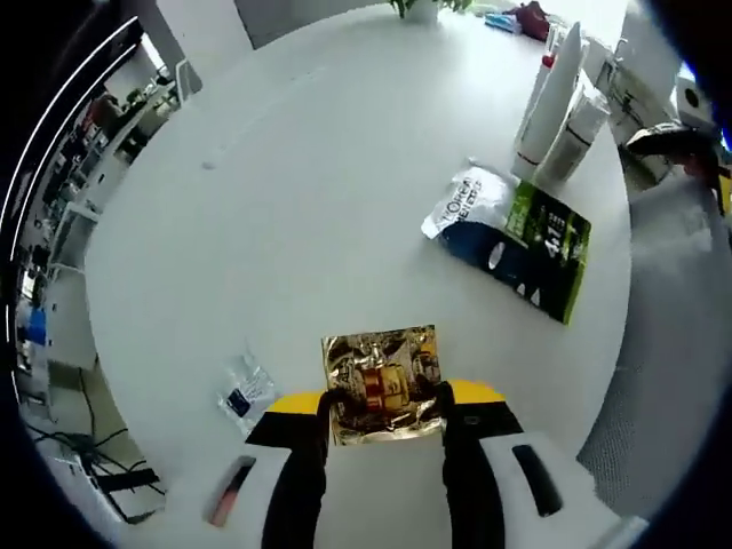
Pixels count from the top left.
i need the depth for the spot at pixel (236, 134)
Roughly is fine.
Estimated at 12 inches.
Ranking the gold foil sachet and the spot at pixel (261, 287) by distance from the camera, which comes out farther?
It would be the spot at pixel (261, 287).
